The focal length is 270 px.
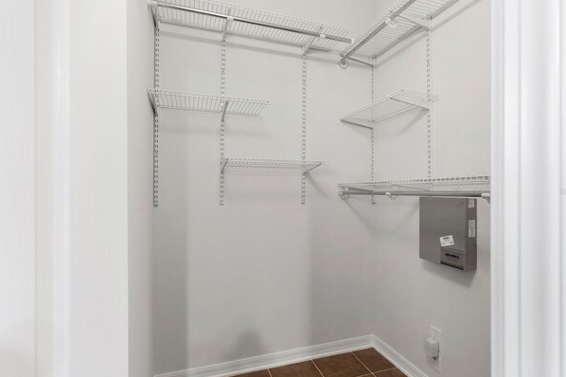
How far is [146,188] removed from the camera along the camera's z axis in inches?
51.5

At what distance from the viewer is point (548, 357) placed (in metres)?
0.33

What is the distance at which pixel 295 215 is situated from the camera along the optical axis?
76.3 inches

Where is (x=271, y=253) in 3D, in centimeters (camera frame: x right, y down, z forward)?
(-8, 44, 187)

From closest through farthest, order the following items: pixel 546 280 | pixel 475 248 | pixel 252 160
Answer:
pixel 546 280
pixel 475 248
pixel 252 160

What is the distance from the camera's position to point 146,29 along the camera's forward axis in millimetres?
1303

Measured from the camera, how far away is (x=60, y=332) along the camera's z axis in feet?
1.81

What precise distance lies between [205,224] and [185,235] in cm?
14

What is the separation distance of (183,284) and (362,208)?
1365 mm

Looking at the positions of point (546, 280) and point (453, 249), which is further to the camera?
point (453, 249)

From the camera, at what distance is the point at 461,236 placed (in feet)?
4.37

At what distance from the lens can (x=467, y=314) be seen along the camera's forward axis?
138cm

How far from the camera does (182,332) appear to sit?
1.69m

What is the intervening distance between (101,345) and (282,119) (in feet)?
5.23

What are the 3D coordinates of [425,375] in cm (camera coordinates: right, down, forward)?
(86, 113, 161)

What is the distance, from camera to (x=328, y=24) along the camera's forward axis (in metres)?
2.01

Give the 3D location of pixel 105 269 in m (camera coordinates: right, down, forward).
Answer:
(-0.40, 0.18, 0.63)

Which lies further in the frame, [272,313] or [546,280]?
[272,313]

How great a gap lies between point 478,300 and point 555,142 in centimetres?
132

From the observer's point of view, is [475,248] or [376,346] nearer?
[475,248]

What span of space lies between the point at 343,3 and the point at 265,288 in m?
2.15

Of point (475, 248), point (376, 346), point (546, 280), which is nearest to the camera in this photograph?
point (546, 280)

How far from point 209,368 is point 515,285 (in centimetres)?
186
